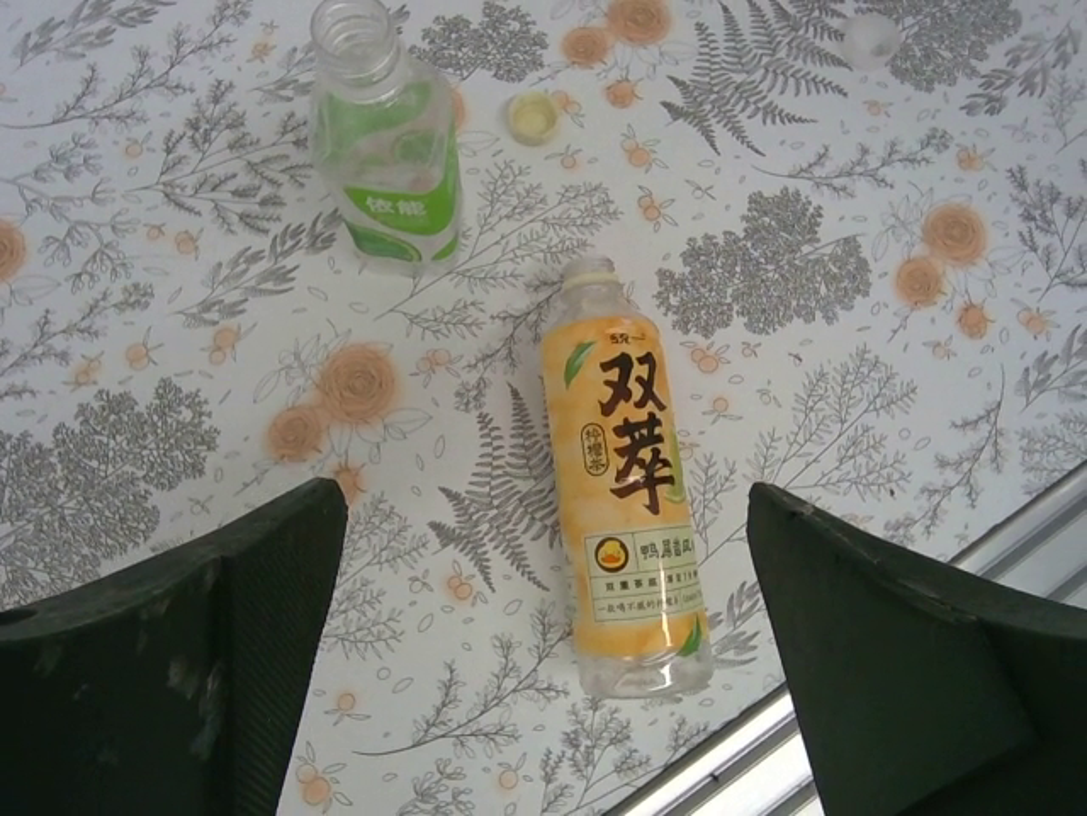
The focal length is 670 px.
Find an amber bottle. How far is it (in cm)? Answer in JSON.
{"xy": [629, 512], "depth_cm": 29.6}
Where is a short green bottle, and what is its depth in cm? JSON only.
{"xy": [388, 143], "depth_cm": 26.7}
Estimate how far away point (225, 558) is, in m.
0.098
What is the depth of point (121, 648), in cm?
7.3
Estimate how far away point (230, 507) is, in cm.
34.8
